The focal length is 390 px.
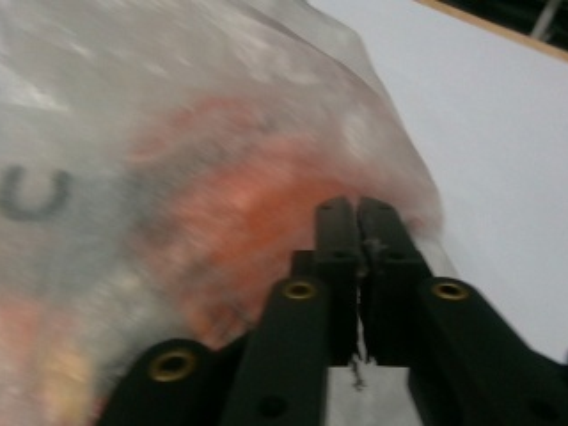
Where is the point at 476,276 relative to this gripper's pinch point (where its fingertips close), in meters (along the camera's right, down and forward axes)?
(0.093, 0.030, 0.101)

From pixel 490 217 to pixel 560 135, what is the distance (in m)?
0.11

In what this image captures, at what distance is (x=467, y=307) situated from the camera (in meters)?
0.07

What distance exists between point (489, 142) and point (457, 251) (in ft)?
0.34

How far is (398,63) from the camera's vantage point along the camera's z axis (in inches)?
13.01

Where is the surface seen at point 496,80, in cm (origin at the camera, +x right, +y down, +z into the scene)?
(18.1, -11.3, 31.5)

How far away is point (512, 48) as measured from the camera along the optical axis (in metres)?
0.34

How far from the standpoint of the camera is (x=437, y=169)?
0.844ft

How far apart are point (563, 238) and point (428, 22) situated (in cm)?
25.1

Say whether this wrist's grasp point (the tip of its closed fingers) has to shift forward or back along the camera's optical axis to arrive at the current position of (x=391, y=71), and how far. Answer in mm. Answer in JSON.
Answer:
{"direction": "forward", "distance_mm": 211}

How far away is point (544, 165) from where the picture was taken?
0.26 m

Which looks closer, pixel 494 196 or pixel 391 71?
pixel 494 196

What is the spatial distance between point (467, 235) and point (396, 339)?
6.84 inches

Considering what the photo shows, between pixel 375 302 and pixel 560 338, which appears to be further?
pixel 560 338

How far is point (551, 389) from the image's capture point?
0.05m

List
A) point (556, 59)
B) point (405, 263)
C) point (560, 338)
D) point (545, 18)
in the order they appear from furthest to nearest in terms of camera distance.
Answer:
point (545, 18)
point (556, 59)
point (560, 338)
point (405, 263)

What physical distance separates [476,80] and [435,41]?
6.2 cm

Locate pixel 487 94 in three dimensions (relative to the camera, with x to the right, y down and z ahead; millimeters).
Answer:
(167, -97, 304)

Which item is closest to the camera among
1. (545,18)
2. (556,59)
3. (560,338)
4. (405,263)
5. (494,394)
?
(494,394)

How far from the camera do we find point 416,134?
279 millimetres

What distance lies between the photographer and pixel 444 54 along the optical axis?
33.7 centimetres

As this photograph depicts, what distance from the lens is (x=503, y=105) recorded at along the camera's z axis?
0.971 ft

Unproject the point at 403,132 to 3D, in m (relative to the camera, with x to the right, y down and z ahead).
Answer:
(0.086, -0.058, 0.270)

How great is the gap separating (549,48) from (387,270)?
0.42m

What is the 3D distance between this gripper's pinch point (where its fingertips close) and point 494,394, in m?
0.07

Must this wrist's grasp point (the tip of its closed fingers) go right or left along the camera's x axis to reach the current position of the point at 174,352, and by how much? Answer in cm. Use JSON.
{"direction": "left", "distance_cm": 3.5}

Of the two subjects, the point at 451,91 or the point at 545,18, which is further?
the point at 545,18
